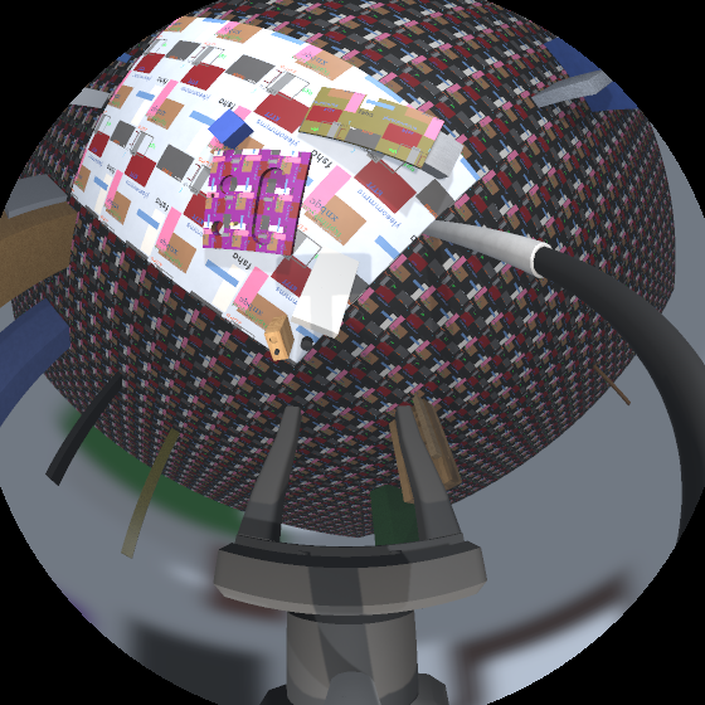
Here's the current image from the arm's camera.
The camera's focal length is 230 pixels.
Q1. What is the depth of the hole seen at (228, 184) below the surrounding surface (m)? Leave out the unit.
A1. 0.011

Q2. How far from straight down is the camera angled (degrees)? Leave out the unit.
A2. 33

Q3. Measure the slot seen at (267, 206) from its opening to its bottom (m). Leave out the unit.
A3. 0.018

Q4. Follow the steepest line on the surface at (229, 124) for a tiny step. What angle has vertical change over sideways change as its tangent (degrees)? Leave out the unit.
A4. 1

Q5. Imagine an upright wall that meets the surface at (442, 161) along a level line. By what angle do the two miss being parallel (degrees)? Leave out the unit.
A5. 89

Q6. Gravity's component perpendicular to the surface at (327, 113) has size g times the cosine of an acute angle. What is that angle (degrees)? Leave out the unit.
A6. 13

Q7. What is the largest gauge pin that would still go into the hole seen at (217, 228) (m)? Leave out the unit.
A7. 0.029

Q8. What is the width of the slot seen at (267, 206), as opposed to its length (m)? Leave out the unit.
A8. 0.048

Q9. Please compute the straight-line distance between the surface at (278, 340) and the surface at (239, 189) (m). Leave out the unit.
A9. 0.291

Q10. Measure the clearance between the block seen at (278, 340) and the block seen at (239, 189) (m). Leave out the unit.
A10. 0.129

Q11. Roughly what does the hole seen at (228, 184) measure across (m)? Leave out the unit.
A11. 0.036

